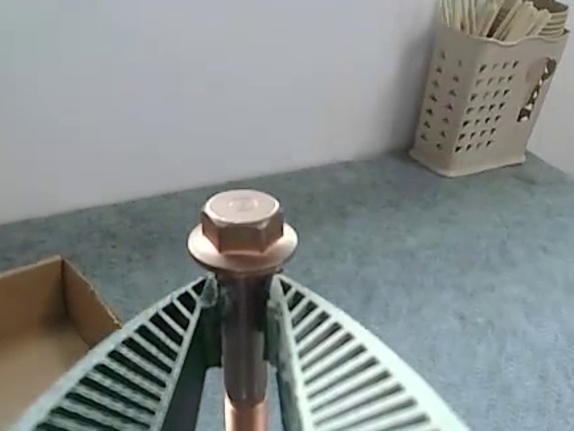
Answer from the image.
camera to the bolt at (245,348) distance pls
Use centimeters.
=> Approx. 12.8 centimeters
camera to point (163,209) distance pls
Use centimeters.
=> Approx. 54.8 centimeters
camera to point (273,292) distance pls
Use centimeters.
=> Approx. 12.1 centimeters
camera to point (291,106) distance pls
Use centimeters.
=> Approx. 59.9 centimeters
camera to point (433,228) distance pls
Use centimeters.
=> Approx. 59.6 centimeters
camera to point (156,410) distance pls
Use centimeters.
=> Approx. 9.2 centimeters
